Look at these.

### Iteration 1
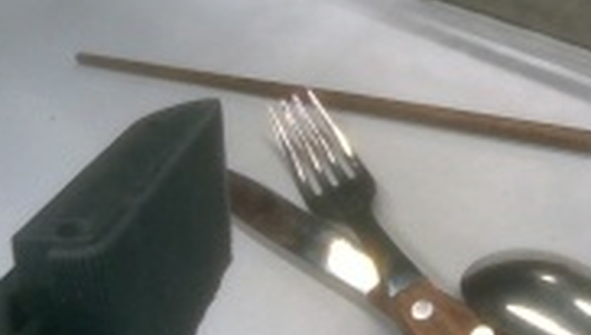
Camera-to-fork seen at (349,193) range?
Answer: 24.6 cm
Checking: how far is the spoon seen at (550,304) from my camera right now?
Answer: 19.3 cm
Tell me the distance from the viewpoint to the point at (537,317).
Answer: 19.2 cm
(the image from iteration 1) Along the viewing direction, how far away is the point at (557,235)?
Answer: 21.0 cm
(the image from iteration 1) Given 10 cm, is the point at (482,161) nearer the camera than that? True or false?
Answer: false

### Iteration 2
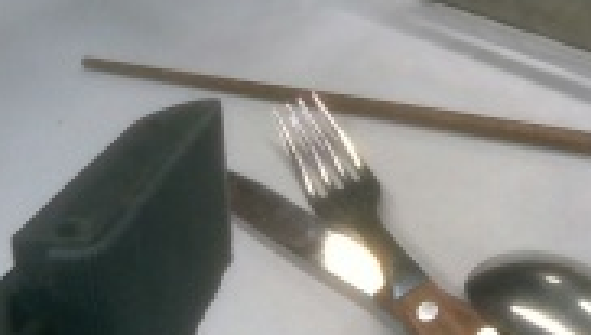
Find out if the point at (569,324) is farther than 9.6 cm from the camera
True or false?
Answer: true
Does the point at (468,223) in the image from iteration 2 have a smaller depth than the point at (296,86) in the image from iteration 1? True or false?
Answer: true
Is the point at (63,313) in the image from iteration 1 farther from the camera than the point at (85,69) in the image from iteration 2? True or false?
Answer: false

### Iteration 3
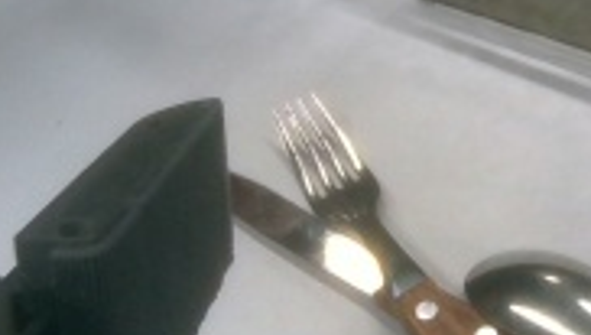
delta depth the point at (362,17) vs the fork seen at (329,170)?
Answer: 6.4 cm
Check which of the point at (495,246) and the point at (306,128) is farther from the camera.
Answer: the point at (306,128)
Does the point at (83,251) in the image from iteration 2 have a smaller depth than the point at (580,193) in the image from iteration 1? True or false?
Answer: true

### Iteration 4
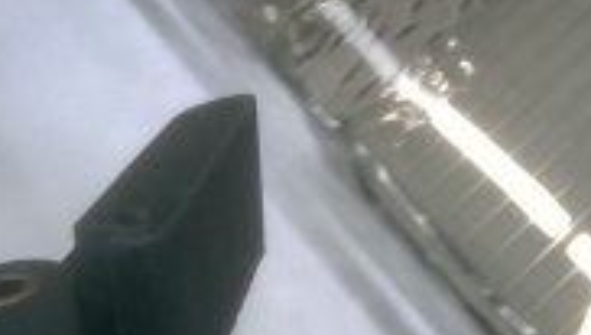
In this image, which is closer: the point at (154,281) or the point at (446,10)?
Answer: the point at (154,281)
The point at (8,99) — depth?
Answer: 28.0 cm
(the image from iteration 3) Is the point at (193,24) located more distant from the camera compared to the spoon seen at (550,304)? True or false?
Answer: true
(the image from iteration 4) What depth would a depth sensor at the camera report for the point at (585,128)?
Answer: 23.1 cm
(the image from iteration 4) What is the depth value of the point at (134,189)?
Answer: 7.8 cm
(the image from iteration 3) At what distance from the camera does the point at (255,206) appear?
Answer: 25.8 cm
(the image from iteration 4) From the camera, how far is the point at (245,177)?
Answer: 9.3 cm
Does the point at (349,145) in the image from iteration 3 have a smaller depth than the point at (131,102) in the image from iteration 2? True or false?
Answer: true
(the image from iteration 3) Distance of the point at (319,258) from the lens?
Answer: 23.2 cm
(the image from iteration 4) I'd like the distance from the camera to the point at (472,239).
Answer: 22.9 cm
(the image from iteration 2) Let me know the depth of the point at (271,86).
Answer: 30.6 cm
